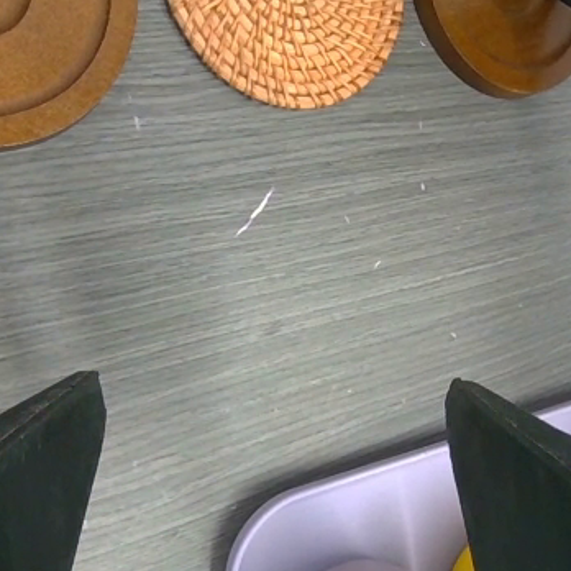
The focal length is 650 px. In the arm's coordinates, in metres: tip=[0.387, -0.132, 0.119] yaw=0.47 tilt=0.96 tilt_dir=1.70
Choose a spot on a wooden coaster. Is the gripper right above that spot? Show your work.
Wooden coaster: at (287, 7)
Going straight down, the gripper lands at: (157, 362)
Offset right in the picture ≈ 0.047 m
Offset up in the picture ≈ 0.139 m
Picture right, in the arm's axes = (cos(yaw), sin(yaw)) = (cos(0.47), sin(0.47)) = (0.892, 0.453)
Picture up, in the arm's axes = (-sin(yaw), cos(yaw)) = (-0.453, 0.892)
Move = offset right * picture right + offset up * picture up = 0.047 * (0.892, 0.453) + 0.139 * (-0.453, 0.892) = (-0.021, 0.145) m
Target = tip + move = (0.387, -0.132) + (-0.021, 0.145) = (0.366, 0.013) m
Length of the move = sqrt((-0.021)^2 + 0.145^2) = 0.147 m
Lined up (within 0.02 m)? 0.147 >= 0.02, so no
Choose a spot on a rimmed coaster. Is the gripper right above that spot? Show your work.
Rimmed coaster: at (506, 36)
Going straight down, the gripper lands at: (157, 362)
Offset right in the picture ≈ 0.156 m
Offset up in the picture ≈ 0.148 m
Picture right, in the arm's axes = (cos(yaw), sin(yaw)) = (cos(0.47), sin(0.47)) = (0.892, 0.453)
Picture up, in the arm's axes = (-sin(yaw), cos(yaw)) = (-0.453, 0.892)
Move = offset right * picture right + offset up * picture up = 0.156 * (0.892, 0.453) + 0.148 * (-0.453, 0.892) = (0.072, 0.203) m
Target = tip + move = (0.387, -0.132) + (0.072, 0.203) = (0.459, 0.071) m
Length of the move = sqrt(0.072^2 + 0.203^2) = 0.215 m
Lined up (within 0.02 m)? 0.215 >= 0.02, so no
